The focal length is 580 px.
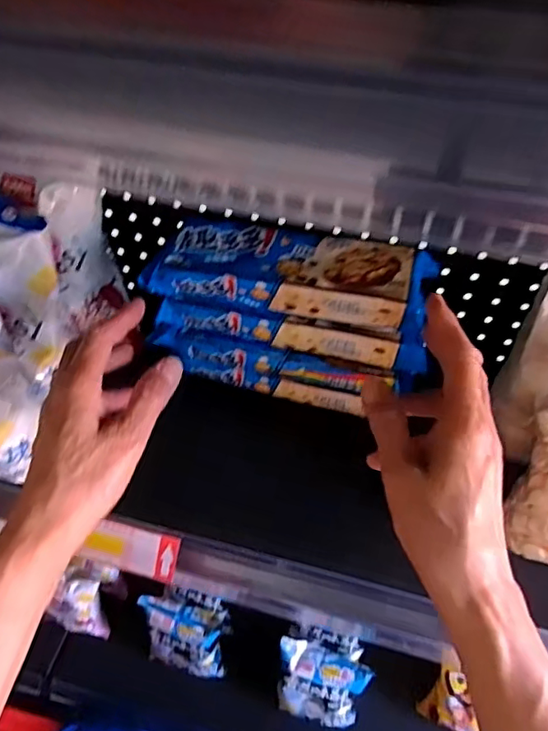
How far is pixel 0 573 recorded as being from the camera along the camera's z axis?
0.293m

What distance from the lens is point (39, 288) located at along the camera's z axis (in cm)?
45.5

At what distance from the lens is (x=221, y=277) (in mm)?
457

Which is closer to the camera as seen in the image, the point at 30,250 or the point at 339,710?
the point at 30,250

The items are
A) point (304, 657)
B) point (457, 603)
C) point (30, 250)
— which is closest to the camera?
point (457, 603)

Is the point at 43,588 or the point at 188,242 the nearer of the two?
the point at 43,588

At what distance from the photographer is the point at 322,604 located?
2.895ft

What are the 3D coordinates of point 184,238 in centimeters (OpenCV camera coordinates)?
(-7.5, -10.7, 48.5)

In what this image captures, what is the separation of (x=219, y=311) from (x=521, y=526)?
0.954 feet

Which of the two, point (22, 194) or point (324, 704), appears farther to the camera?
point (324, 704)

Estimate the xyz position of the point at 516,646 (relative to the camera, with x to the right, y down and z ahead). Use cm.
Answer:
(12.0, 14.0, 28.6)

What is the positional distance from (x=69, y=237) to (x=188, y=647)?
636mm

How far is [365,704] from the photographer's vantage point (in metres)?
1.097

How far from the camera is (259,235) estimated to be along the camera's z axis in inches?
19.06

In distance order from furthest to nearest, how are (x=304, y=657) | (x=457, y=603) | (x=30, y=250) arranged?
(x=304, y=657) > (x=30, y=250) > (x=457, y=603)

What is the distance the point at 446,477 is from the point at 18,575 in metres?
0.228

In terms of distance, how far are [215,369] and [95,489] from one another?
0.231 m

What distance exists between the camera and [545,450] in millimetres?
401

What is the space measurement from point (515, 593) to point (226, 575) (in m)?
0.669

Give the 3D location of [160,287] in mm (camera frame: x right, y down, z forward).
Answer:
(-94, -64, 474)

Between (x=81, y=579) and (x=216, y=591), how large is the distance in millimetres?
213

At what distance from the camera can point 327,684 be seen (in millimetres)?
821

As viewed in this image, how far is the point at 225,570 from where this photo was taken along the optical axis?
0.911 m
